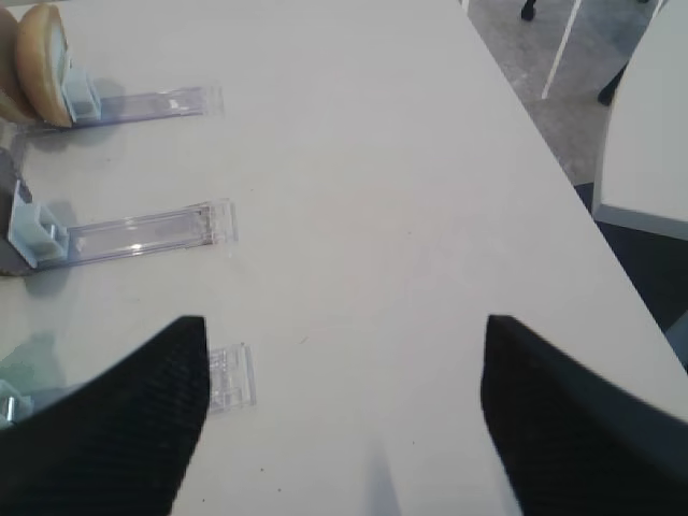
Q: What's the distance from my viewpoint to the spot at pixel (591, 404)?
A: about 8.0 centimeters
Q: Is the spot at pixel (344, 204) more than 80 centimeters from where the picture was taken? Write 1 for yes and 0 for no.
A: 0
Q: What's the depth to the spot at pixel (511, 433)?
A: about 10.5 centimeters
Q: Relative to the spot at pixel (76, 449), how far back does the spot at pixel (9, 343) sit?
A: about 27.2 centimeters
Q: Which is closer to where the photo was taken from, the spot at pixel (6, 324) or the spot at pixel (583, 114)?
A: the spot at pixel (6, 324)
